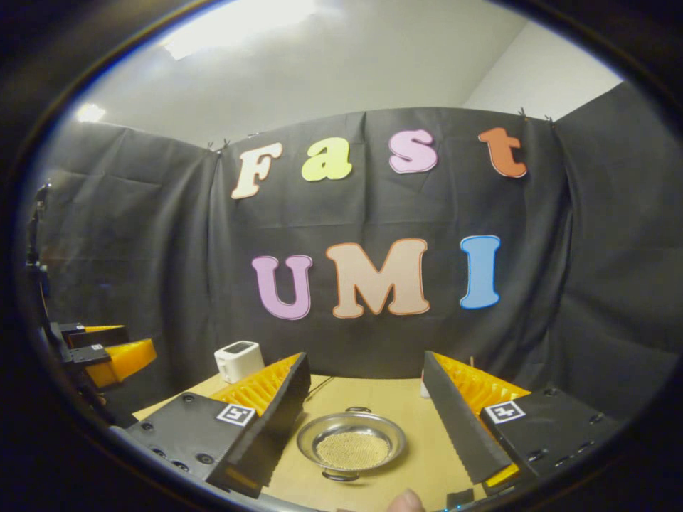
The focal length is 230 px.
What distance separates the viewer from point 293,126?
107.7cm

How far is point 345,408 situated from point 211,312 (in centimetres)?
84.1

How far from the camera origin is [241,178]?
3.614ft

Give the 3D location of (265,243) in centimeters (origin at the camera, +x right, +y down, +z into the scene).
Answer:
(-34.3, -6.4, 98.8)

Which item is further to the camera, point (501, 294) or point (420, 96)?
point (420, 96)

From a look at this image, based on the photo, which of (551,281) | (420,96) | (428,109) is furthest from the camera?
(420,96)

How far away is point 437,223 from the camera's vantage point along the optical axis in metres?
0.815

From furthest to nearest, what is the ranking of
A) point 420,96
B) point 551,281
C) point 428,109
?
point 420,96
point 428,109
point 551,281

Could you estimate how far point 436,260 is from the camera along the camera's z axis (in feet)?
2.637

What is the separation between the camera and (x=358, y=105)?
45.00 inches

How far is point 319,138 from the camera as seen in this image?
1.008 metres

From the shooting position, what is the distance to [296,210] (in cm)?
96.8

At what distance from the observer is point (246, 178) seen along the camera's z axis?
109.0 centimetres

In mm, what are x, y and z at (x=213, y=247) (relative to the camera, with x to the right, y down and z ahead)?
(-686, -53, 1078)

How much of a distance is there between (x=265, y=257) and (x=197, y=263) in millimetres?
430

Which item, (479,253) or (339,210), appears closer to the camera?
(479,253)

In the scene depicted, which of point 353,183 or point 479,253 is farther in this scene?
point 353,183

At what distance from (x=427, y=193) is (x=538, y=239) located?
0.531 m

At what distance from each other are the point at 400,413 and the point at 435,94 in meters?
1.895

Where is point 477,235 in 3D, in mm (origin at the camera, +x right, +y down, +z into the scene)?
(526, -97, 769)

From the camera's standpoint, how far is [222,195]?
1.115 meters

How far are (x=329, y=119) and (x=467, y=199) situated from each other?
0.846 meters

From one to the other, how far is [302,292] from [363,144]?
2.613 feet
